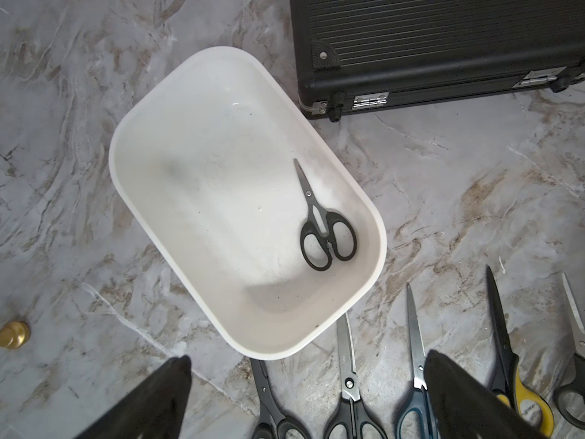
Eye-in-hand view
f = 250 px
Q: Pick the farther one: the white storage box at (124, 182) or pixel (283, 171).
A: pixel (283, 171)
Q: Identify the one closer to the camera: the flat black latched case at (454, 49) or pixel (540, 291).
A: the flat black latched case at (454, 49)
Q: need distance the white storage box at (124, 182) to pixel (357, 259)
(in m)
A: 0.225m
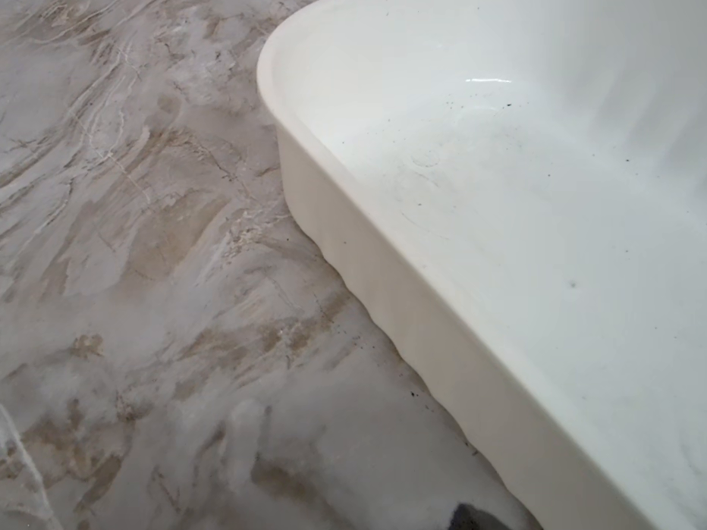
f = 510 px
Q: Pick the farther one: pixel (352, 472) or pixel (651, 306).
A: pixel (651, 306)
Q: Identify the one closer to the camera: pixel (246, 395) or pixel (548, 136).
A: pixel (246, 395)
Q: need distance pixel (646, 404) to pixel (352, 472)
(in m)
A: 0.095m
